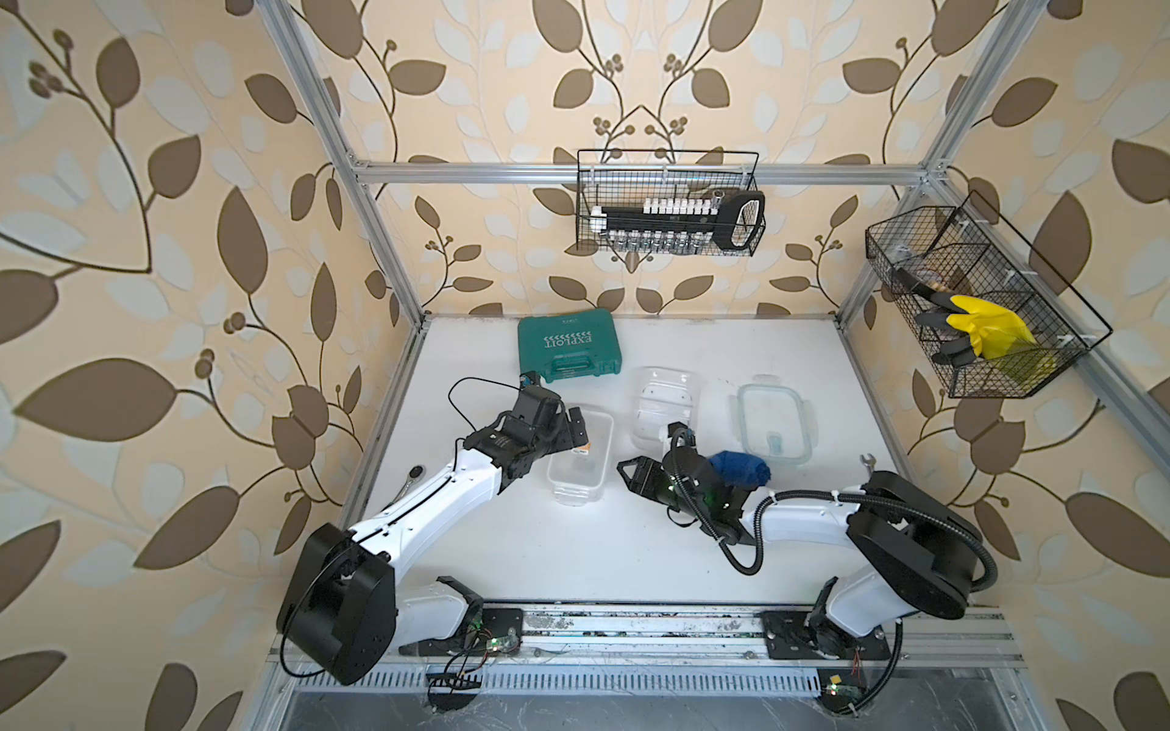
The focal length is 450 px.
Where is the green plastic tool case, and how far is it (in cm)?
(550, 348), 110.4 cm
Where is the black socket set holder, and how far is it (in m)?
(737, 219), 0.853 m
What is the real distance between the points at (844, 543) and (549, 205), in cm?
85.0
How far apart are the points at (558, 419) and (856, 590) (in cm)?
48.3
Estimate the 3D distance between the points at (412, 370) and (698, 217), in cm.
78.1
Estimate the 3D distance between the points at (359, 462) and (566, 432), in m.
0.555
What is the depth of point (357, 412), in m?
0.982
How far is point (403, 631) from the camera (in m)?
0.510
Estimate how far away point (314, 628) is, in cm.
41.9
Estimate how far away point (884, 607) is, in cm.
54.2
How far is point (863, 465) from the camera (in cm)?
94.9
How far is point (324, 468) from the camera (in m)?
0.869
